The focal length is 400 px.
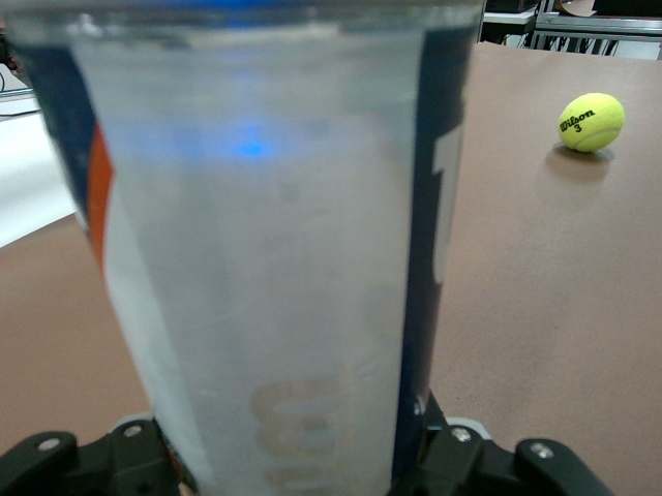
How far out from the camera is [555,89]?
0.723 metres

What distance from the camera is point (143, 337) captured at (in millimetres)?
77

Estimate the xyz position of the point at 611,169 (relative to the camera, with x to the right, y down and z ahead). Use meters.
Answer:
(0.325, -0.097, 0.465)

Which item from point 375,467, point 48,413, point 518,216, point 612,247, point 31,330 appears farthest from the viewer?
point 518,216

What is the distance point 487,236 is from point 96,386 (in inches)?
13.01

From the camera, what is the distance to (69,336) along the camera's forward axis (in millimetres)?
287

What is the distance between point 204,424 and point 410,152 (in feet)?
0.227

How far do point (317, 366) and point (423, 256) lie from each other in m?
0.029

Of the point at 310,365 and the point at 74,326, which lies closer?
the point at 310,365

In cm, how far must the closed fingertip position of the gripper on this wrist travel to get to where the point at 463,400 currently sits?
11.7

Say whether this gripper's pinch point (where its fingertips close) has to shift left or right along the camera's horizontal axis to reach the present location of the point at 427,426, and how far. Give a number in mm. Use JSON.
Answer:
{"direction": "right", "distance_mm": 38}

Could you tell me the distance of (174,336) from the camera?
0.074 meters

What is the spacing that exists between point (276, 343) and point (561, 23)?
1.770 meters

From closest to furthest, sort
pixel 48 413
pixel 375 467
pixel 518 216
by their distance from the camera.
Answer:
1. pixel 375 467
2. pixel 48 413
3. pixel 518 216

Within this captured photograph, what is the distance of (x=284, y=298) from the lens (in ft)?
0.227

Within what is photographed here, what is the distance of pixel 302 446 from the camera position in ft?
0.284

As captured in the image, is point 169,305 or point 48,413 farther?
point 48,413

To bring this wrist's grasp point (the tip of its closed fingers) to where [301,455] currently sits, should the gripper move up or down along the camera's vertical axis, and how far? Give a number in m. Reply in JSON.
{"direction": "up", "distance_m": 0.018}

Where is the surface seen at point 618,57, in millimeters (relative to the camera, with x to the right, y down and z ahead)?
(636, -438, 892)

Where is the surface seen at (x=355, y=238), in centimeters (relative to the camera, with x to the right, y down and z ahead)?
(0.4, -0.2, 6.7)

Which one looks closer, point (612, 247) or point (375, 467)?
point (375, 467)

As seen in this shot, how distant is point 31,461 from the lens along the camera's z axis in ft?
0.313

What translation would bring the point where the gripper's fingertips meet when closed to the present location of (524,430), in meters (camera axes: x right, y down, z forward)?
(0.116, 0.037, 0.057)

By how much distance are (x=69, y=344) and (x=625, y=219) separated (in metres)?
0.488

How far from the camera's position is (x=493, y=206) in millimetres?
410

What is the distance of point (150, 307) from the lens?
0.233 ft

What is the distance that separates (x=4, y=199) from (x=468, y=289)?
529mm
